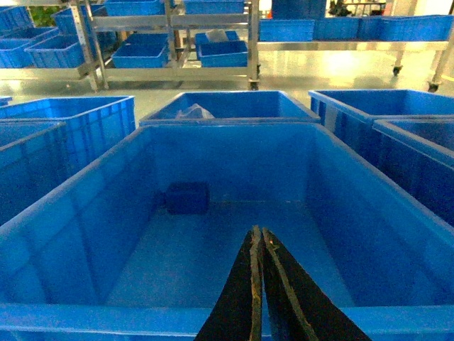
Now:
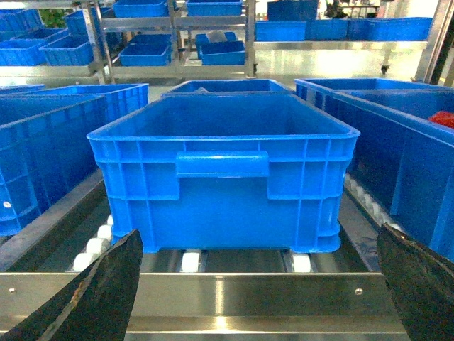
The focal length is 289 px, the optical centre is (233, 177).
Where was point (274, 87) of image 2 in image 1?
[285, 102]
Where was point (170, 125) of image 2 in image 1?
[151, 165]
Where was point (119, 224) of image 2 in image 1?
out of view
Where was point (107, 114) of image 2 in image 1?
[72, 143]
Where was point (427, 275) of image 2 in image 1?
on the gripper
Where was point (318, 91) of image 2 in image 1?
[346, 113]
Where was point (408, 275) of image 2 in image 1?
on the gripper
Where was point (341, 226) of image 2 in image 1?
out of view
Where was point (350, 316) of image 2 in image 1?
out of view
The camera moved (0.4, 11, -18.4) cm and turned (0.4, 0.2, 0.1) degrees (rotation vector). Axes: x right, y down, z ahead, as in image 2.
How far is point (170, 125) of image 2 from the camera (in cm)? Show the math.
Match in image 1: (151, 165)
Lens distortion: small
Without the rotation = (151, 165) rotated by (-0.4, -0.2, -0.1) degrees = (150, 167)
Disparity in y = 167 − 125 = 42 px
Pixels from centre = 167 − 177 = -10 px
Depth = (focal length × move down − pixels from centre × move ahead) ÷ disparity = (289 × 11 − (-10) × (-18.4)) ÷ 42 = (3179 − 184) ÷ 42 = 2995 ÷ 42 = 71.3 cm
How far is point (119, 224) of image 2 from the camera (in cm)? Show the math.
Match in image 1: out of view, so can't triangulate
Depth by eye ≈ 37.0 cm
